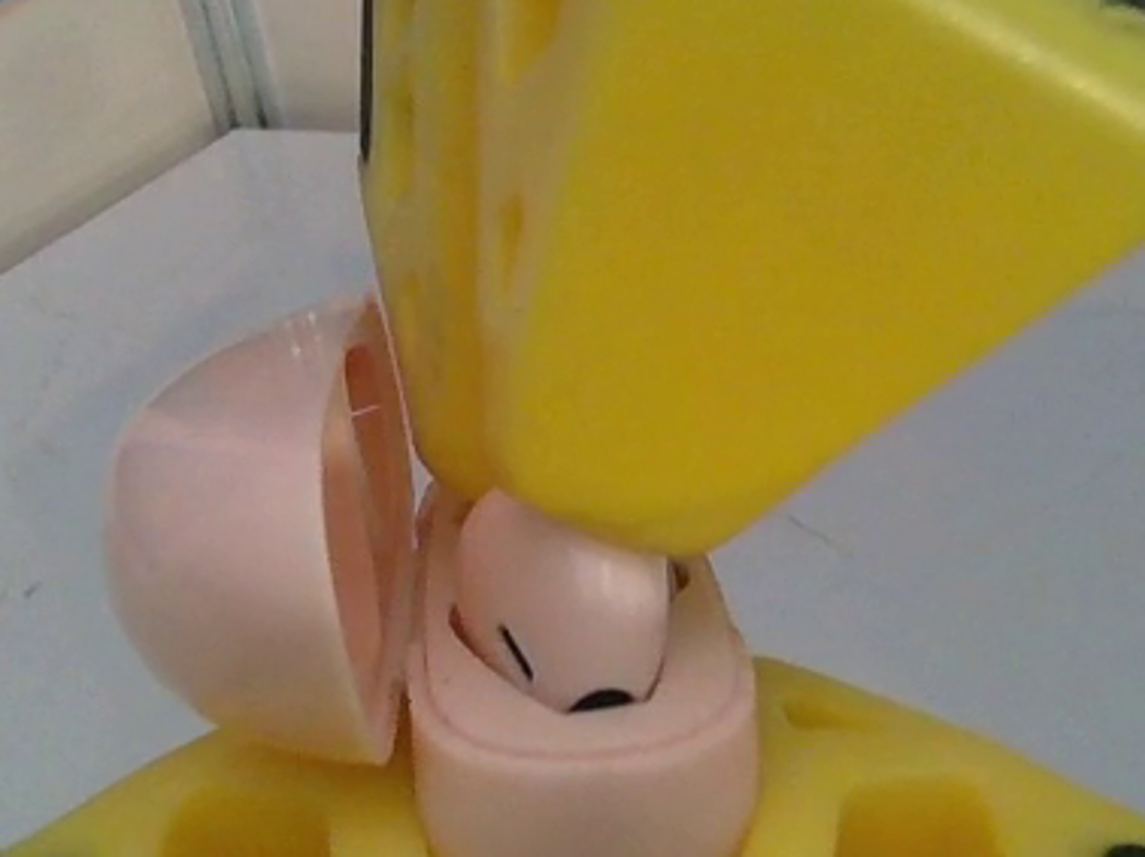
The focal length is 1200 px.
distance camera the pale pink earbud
0.063 m.

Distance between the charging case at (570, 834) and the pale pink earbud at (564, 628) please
0.010 m.

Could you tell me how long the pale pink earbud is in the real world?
0.012 m.

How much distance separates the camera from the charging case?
0.061 m.

